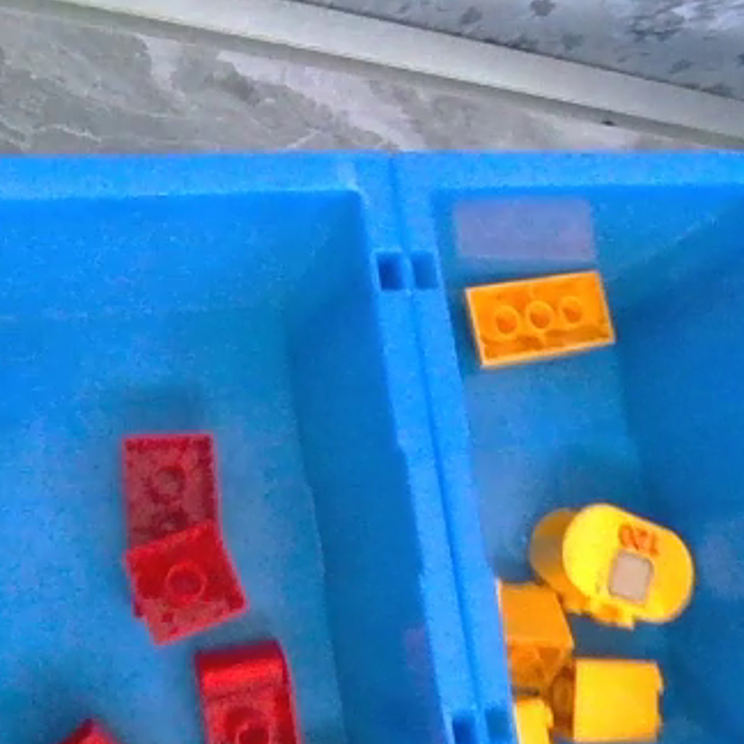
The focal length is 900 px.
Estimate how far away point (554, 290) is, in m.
0.38
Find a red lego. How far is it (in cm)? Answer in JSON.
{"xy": [182, 577], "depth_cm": 30.3}
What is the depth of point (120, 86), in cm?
35.4
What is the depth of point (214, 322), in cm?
35.2
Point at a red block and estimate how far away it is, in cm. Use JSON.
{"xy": [253, 740], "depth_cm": 32.4}
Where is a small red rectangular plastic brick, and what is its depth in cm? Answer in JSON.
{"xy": [173, 487], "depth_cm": 32.0}
